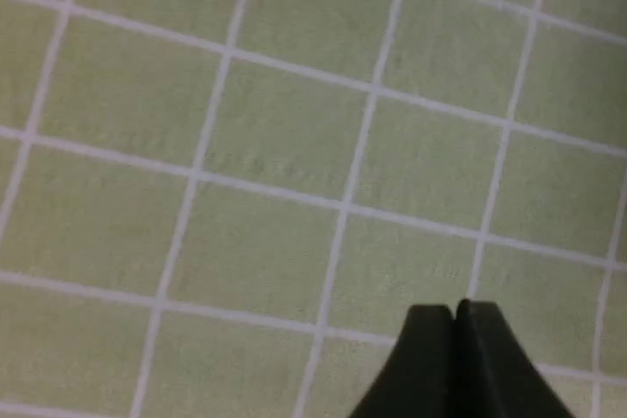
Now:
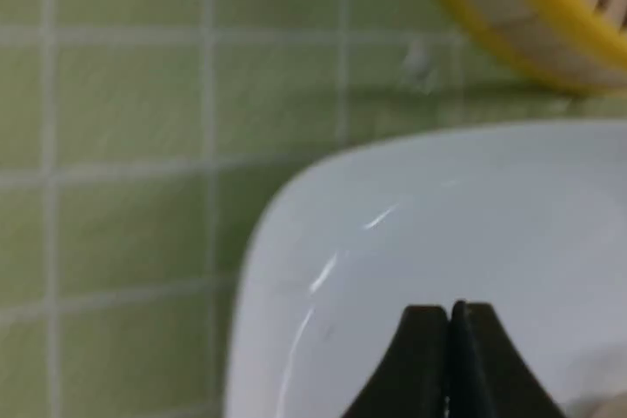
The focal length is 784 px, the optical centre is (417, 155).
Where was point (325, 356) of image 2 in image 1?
out of view
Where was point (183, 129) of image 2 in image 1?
out of view
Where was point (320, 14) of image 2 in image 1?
out of view
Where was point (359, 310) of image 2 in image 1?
out of view
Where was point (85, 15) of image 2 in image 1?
out of view
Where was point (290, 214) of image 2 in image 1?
out of view
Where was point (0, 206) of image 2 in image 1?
out of view
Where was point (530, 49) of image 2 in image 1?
out of view
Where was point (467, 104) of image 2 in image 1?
out of view
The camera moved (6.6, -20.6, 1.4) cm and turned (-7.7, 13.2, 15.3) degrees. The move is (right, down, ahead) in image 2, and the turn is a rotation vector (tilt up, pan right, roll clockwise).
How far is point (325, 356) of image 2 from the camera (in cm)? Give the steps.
Match in image 1: out of view, so can't triangulate
Depth ≈ 28.2 cm
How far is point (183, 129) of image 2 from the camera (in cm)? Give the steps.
Match in image 1: out of view, so can't triangulate
Depth ≈ 26.4 cm
